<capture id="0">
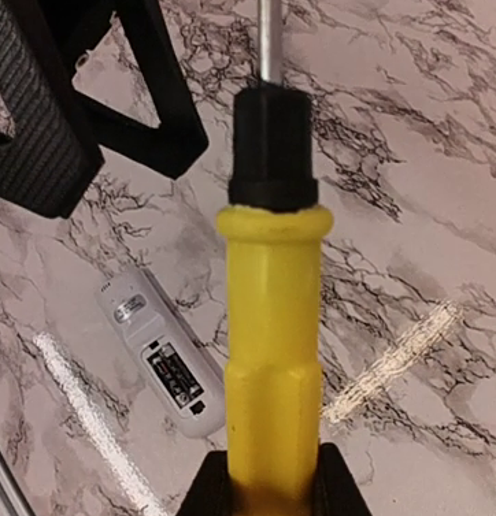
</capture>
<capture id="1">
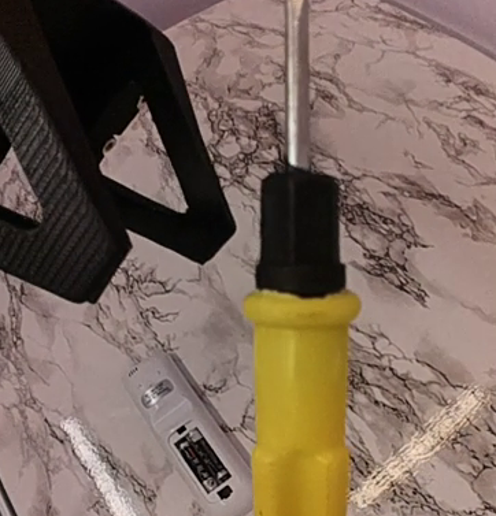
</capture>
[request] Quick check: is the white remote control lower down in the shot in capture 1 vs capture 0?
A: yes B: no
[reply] A: yes
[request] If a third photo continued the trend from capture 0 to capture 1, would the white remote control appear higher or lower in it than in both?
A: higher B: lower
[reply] B: lower
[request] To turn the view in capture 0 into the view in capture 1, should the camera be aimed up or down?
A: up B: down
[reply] A: up
